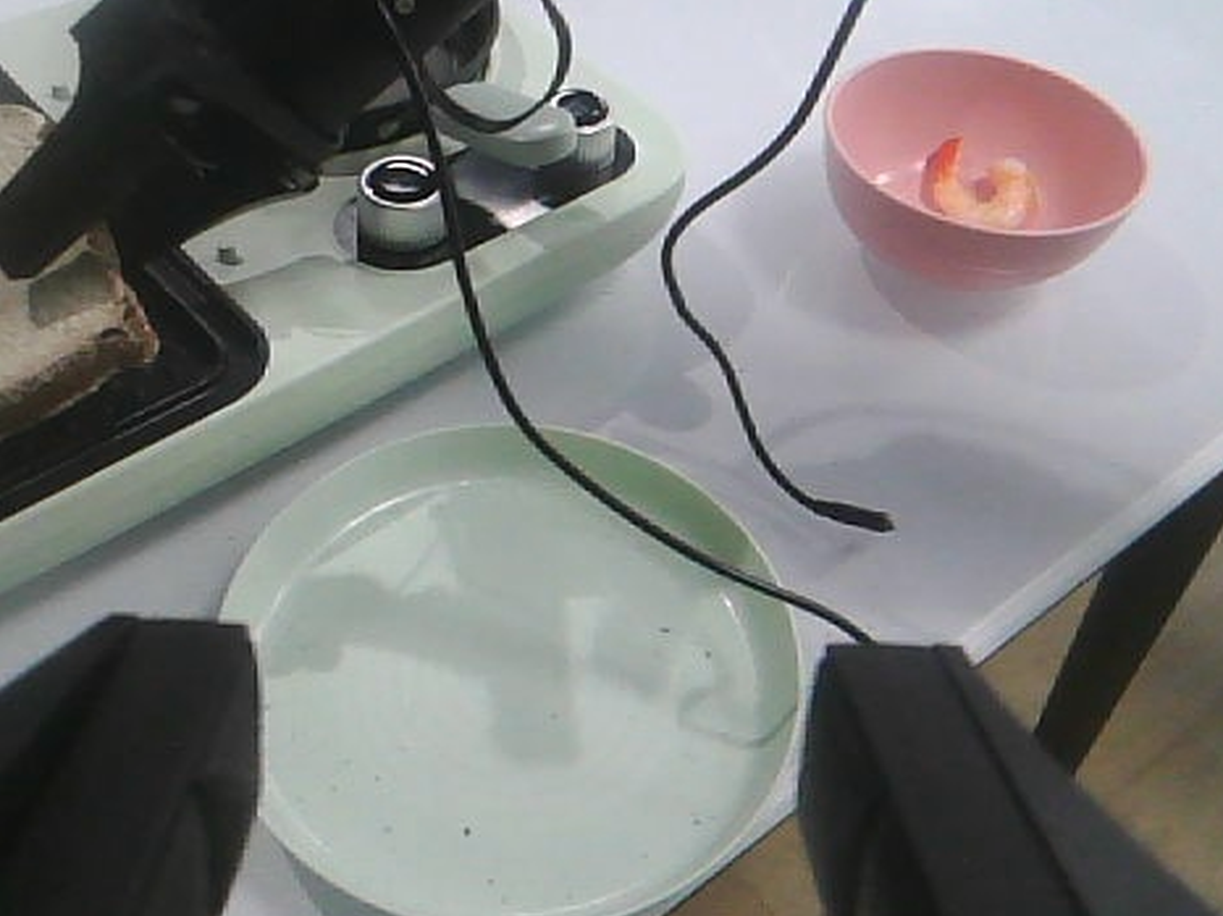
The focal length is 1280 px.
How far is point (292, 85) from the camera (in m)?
0.35
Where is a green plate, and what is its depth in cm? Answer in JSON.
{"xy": [528, 717], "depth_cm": 40.4}
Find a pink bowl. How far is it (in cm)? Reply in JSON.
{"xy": [914, 101], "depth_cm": 59.7}
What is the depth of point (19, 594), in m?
0.43
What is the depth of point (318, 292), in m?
0.45
